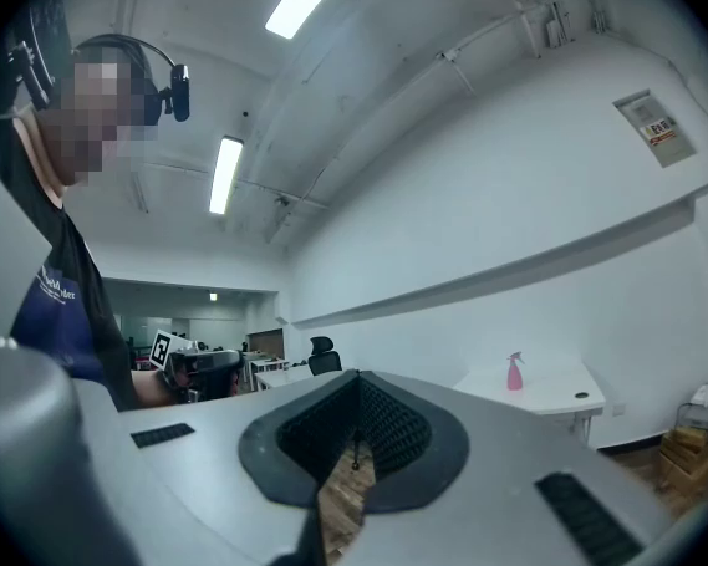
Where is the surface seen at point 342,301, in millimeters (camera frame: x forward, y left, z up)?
(2274, 136, -228)

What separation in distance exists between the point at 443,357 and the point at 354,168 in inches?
91.56

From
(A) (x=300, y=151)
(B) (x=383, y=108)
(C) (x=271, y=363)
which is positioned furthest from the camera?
(C) (x=271, y=363)

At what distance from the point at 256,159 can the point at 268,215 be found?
4.350 feet

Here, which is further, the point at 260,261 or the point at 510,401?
the point at 260,261

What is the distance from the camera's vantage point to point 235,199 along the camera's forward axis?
239.2 cm

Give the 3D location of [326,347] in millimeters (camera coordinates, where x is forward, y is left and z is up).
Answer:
(2021, 306, -723)

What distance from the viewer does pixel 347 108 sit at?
5.045 feet

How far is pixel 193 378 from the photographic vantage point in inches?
9.56

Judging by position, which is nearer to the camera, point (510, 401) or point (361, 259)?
point (510, 401)

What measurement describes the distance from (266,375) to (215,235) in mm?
2696

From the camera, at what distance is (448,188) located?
132.8 centimetres

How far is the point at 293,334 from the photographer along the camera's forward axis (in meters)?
3.56

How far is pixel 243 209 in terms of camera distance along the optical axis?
110.59 inches

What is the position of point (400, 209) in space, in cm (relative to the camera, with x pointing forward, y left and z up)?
(169.6, -43.9, 70.5)

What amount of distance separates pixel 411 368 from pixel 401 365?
0.12m

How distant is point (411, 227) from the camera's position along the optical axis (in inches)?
62.60

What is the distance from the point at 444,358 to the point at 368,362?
93.0 cm

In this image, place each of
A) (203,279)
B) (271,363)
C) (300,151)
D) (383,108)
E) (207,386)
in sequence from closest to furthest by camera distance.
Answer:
(207,386) → (383,108) → (300,151) → (203,279) → (271,363)

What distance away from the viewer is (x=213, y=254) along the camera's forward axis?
9.606ft

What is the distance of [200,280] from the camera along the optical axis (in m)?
2.71

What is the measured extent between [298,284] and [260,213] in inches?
56.36

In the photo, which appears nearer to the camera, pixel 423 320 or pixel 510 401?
pixel 510 401
